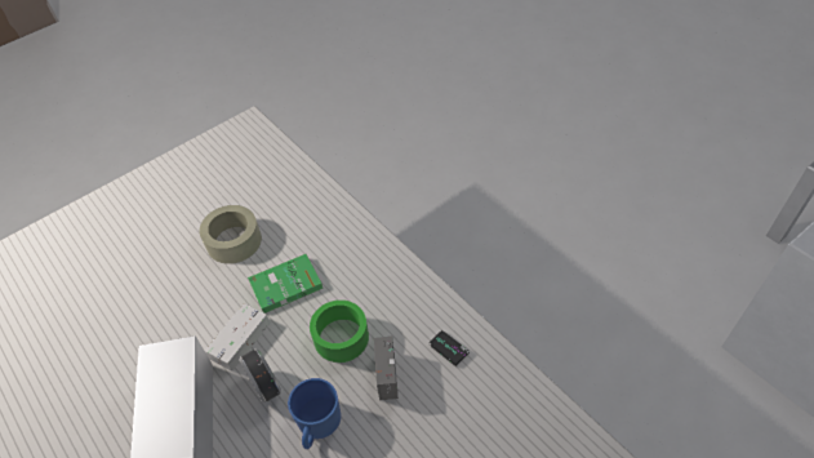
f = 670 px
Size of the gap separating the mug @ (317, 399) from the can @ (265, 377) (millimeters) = 29 millimetres
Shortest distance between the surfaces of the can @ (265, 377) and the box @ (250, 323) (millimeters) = 26 millimetres
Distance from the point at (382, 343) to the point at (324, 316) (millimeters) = 130 millimetres
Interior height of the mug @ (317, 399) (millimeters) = 61 millimetres
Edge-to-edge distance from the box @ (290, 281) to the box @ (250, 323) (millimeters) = 10 millimetres
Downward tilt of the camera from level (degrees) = 50 degrees
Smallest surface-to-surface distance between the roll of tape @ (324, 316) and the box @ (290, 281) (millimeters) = 64 millimetres
